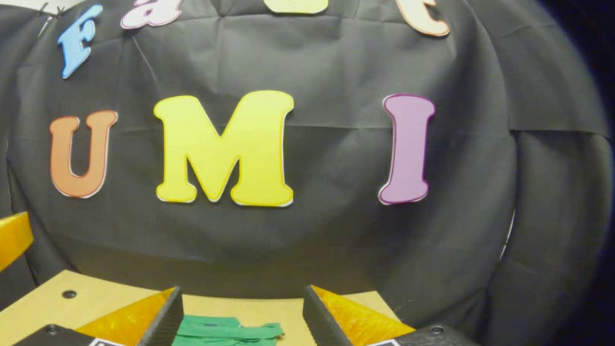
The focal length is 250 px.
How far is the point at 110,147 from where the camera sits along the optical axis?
0.496 metres

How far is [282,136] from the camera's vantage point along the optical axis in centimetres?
55.8

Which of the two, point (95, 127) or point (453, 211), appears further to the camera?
point (453, 211)

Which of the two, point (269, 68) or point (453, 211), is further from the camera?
point (453, 211)

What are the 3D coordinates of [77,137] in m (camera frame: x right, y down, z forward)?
(-0.651, -0.137, 0.471)

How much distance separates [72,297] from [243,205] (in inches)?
25.19

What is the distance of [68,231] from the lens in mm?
472

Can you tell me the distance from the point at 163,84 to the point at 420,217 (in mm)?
788

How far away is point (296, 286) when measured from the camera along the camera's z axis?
0.640 meters

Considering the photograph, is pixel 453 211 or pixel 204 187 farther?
pixel 453 211

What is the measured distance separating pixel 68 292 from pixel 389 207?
99.4 cm

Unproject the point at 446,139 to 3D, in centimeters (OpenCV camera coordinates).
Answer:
(39.1, -10.6, 59.4)

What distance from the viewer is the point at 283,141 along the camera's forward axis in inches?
22.02

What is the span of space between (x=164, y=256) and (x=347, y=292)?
1.864 ft

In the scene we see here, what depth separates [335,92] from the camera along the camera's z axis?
22.47 inches

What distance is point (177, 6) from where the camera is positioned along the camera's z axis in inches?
19.28

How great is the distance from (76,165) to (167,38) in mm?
502

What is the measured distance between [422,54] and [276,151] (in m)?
0.548

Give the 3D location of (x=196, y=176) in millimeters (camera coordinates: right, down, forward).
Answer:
(-261, 8, 539)

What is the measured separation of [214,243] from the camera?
0.556 m

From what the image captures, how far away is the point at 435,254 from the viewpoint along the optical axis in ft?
2.084
